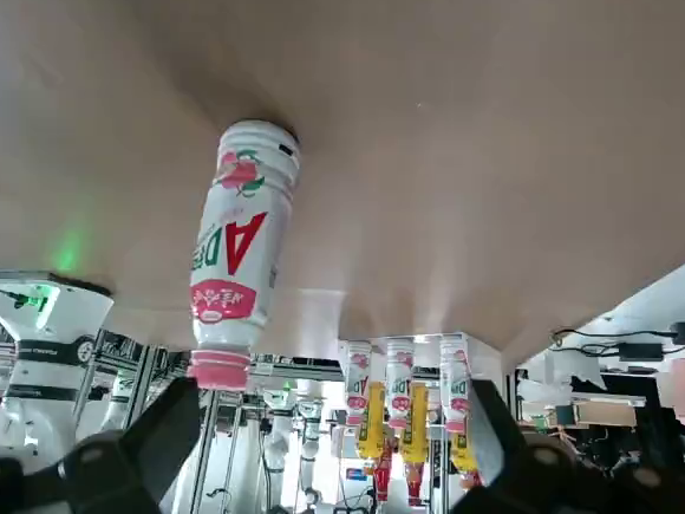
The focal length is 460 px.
- Pick the larger one by real-world size: the pink cap at (215, 369) or the bottle at (247, 207).
Options: the pink cap | the bottle
- the bottle
- To get to the pink cap at (215, 369), does the bottle at (247, 207) need to travel up or down in the frame?
Options: up | down
- down
- Holding the camera still, in which sideways direction must the pink cap at (215, 369) be moved to be centred in the image?
Options: right | left
- right
